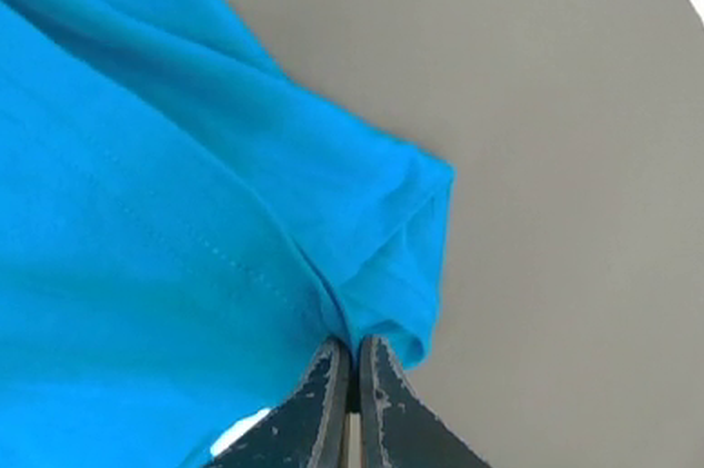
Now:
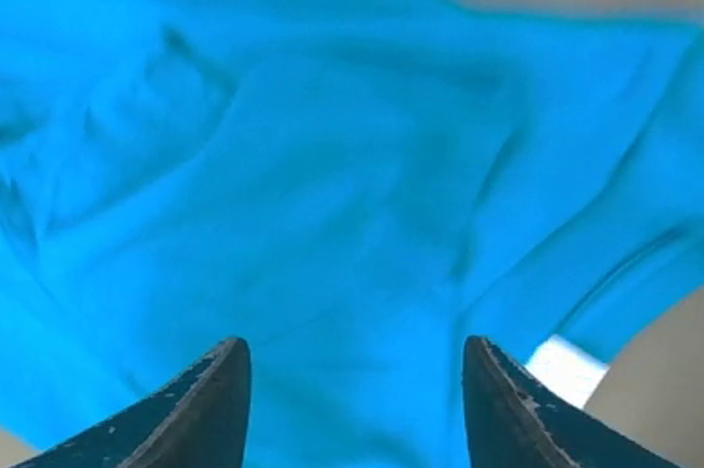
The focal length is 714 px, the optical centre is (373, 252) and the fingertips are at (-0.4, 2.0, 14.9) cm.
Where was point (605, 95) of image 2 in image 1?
[375, 197]
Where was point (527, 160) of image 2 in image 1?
[296, 229]
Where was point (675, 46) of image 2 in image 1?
[438, 177]
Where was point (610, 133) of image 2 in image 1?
[370, 230]
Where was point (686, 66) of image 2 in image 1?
[435, 198]
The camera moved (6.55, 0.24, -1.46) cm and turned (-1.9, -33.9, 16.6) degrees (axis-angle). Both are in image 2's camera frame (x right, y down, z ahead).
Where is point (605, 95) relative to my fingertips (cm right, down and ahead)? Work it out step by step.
Match in image 1: (375, 197)
Lens distortion: small
With the camera's turn undone = (375, 197) rotated by (1.9, 33.9, -16.6) degrees = (824, 91)
Shift in x = 824 - 605 = 219 px
Pixels from centre = 824 - 373 = 451 px
Depth = (focal length · move right - pixels from centre · move ahead) / shift = (714 · 6.55 - 451 · (-1.46)) / 219 = (4676.7 - (-658.46)) / 219 = 5335.16 / 219 = 24.4 cm
Right of the camera = (x - centre x) · depth / focal length = (605 - 373) · 24.4 / 714 = 7.9 cm
Down from the camera = (y - centre y) · depth / focal length = (95 - 252) · 24.4 / 714 = -5.4 cm
Offset = (right, down, depth) - fingertips = (7.9, -5.4, 24.4) - (-0.4, 2.0, 14.9) = (8.3, -7.4, 9.5) cm
Between the fingers? no
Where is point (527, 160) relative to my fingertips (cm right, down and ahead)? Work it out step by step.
Match in image 1: (296, 229)
Lens distortion: small
With the camera's turn undone = (296, 229) rotated by (1.9, 33.9, -16.6) degrees = (734, 159)
Shift in x = 734 - 527 = 207 px
Pixels from centre = 734 - 373 = 361 px
Depth = (focal length · move right - pixels from centre · move ahead) / shift = (714 · 6.55 - 361 · (-1.46)) / 207 = (4676.7 - (-527.06)) / 207 = 5203.76 / 207 = 25.1 cm
Right of the camera = (x - centre x) · depth / focal length = (527 - 373) · 25.1 / 714 = 5.4 cm
Down from the camera = (y - centre y) · depth / focal length = (160 - 252) · 25.1 / 714 = -3.2 cm
Offset = (right, down, depth) - fingertips = (5.4, -3.2, 25.1) - (-0.4, 2.0, 14.9) = (5.8, -5.2, 10.2) cm
Between the fingers? no
